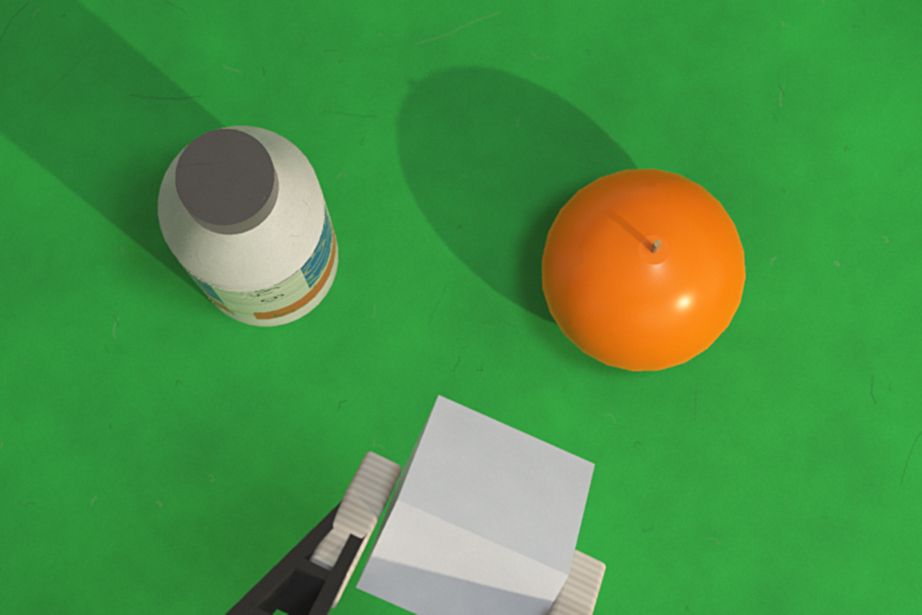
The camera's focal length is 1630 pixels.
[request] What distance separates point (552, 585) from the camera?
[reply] Maybe 0.356 m.
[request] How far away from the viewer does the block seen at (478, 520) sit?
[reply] 0.357 m.
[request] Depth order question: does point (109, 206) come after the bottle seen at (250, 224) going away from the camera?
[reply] yes
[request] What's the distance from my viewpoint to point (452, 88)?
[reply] The camera is 0.616 m from point (452, 88).
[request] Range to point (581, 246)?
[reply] I'd say 0.546 m.
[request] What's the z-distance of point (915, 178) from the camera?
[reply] The camera is 0.611 m from point (915, 178).
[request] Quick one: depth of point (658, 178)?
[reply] Point (658, 178) sits about 0.554 m away.
